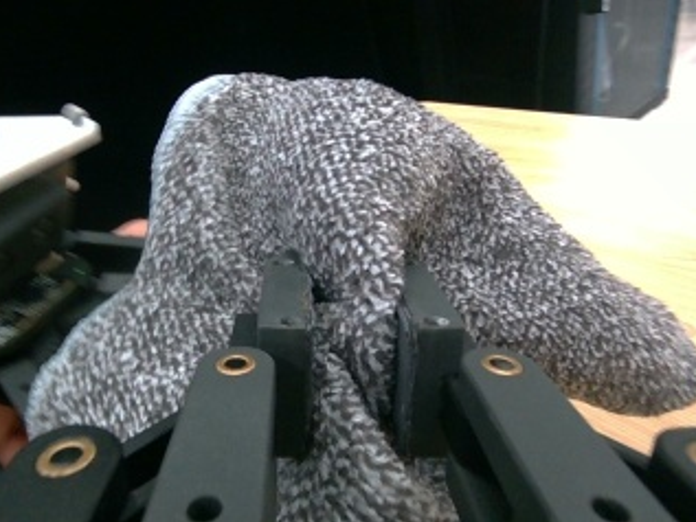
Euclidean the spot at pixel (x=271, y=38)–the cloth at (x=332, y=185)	1187mm
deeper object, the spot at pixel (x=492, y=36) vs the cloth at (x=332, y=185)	The spot at pixel (x=492, y=36)
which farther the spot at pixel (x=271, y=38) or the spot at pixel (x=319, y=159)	The spot at pixel (x=271, y=38)
